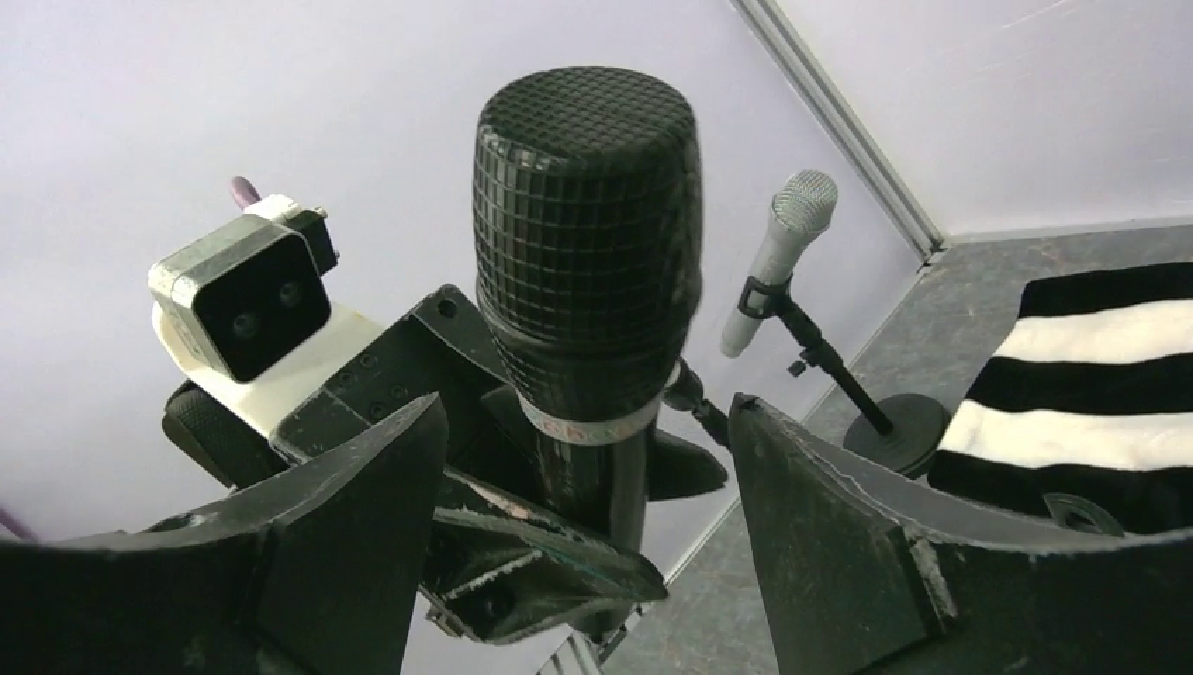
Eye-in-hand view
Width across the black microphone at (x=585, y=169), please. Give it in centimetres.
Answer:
~4.2 cm
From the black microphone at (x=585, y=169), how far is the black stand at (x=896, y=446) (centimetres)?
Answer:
~60.3 cm
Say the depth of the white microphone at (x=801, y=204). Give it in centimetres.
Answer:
~45.9 cm
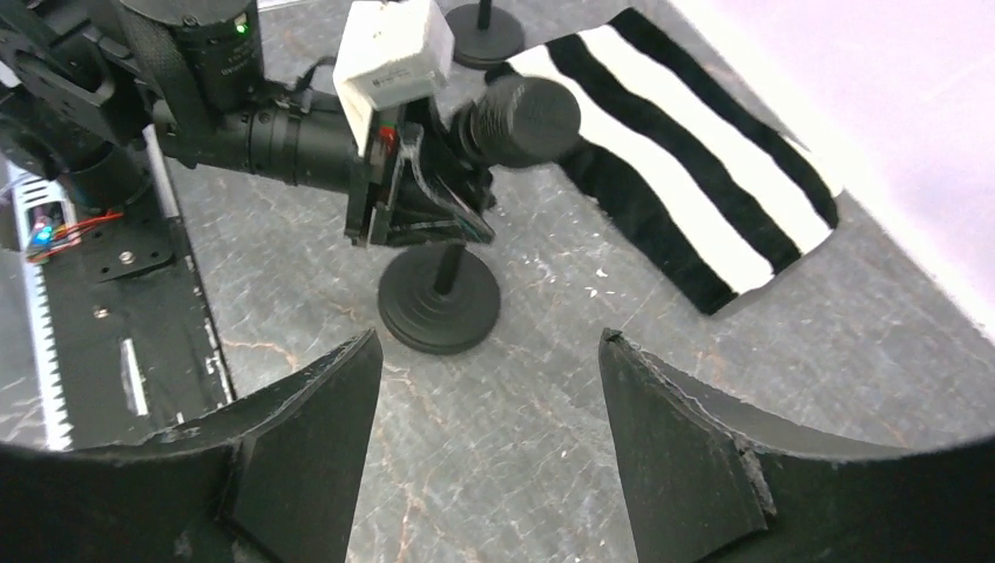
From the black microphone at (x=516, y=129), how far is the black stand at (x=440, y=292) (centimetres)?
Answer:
~25.1 cm
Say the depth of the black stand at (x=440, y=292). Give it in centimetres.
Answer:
~46.0 cm
